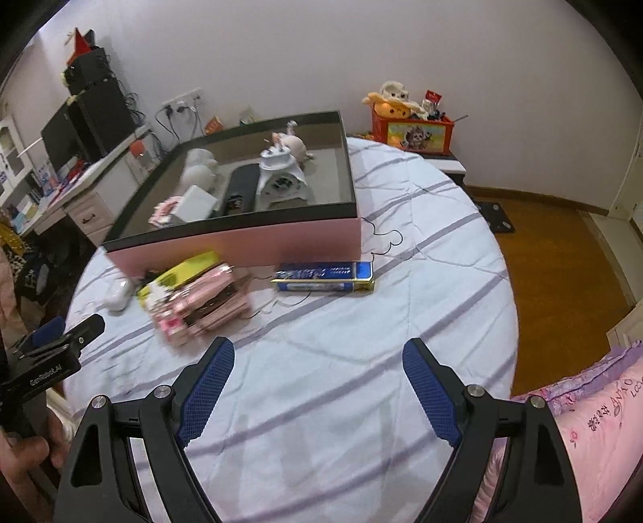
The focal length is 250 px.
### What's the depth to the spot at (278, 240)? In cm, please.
19.7 cm

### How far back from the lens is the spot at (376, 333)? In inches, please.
6.7 in

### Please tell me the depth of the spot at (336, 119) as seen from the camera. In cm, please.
31.0 cm

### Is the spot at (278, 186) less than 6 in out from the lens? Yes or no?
No

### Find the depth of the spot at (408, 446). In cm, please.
12.0 cm

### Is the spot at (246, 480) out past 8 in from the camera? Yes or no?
No

